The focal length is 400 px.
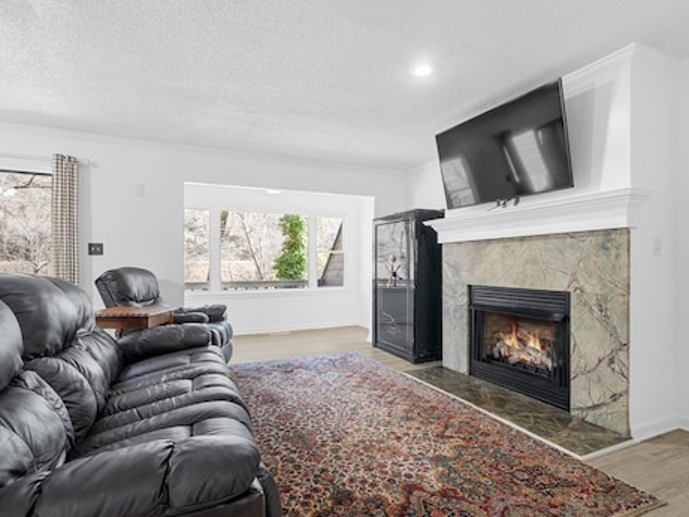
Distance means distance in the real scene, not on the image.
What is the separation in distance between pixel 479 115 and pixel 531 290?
1462 millimetres

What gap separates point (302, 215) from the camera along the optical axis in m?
6.37

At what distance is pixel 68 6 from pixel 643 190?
10.7 ft

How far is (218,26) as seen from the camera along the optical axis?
7.29 feet

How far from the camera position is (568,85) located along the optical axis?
2.82 metres

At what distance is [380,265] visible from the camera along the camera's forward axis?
15.9 ft

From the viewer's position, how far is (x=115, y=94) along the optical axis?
3129 millimetres

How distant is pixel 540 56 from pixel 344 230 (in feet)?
14.3

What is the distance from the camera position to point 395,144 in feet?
14.3

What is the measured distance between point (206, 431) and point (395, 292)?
340cm

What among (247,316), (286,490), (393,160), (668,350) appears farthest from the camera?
(247,316)

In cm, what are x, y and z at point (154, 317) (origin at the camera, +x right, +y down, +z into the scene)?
(-146, 46, 310)

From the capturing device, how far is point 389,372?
376cm

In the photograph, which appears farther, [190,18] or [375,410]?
[375,410]

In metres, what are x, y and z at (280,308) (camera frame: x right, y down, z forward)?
(-0.98, 0.78, 6.18)

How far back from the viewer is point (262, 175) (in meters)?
4.72

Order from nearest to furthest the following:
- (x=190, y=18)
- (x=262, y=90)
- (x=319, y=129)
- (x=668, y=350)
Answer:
(x=190, y=18), (x=668, y=350), (x=262, y=90), (x=319, y=129)

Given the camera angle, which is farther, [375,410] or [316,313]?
[316,313]

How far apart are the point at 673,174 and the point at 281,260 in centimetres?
494

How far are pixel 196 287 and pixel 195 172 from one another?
1986 mm

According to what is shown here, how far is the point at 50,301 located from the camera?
1.67 metres

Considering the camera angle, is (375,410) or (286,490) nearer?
(286,490)

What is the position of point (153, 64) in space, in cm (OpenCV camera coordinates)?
(-125, -127, 266)
